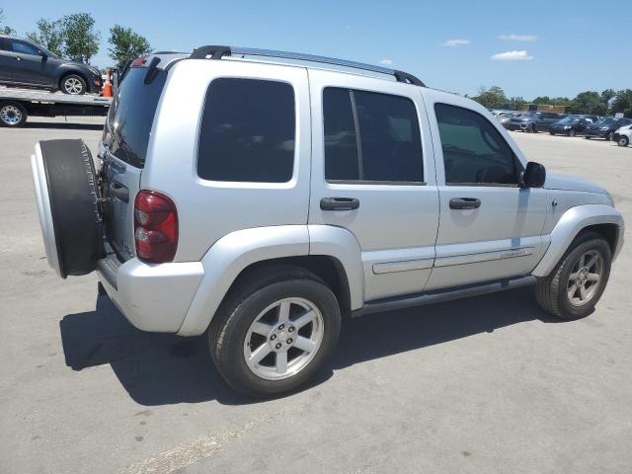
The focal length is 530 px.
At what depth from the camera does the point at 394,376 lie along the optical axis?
3.52 meters

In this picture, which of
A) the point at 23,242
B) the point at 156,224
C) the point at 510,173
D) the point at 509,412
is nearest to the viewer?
the point at 156,224

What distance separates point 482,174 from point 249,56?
6.02 feet

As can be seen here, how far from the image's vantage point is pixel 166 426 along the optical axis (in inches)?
113

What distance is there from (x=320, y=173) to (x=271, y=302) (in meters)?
0.78

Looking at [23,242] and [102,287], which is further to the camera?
[23,242]

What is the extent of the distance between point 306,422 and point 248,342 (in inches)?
21.7

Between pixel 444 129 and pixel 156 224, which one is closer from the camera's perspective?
pixel 156 224

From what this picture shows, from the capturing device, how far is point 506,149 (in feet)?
12.9

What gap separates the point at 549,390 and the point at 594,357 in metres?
0.77

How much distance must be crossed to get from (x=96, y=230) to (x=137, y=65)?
111 cm

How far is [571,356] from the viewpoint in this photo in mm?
3975

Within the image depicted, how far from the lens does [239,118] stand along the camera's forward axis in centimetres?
282

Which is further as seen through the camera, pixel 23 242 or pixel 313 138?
pixel 23 242

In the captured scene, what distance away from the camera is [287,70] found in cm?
298

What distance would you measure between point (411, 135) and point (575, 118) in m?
38.3

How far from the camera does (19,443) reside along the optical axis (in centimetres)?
264

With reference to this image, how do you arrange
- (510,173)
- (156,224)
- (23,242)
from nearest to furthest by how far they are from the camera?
(156,224) → (510,173) → (23,242)

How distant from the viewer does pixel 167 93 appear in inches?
106

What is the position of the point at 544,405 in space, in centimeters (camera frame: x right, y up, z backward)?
(141, -104, -328)

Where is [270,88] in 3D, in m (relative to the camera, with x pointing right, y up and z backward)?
(-0.25, 0.81, -2.91)

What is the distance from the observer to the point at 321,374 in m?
3.49

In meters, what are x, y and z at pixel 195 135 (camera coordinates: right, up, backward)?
(-0.61, 0.51, -2.68)
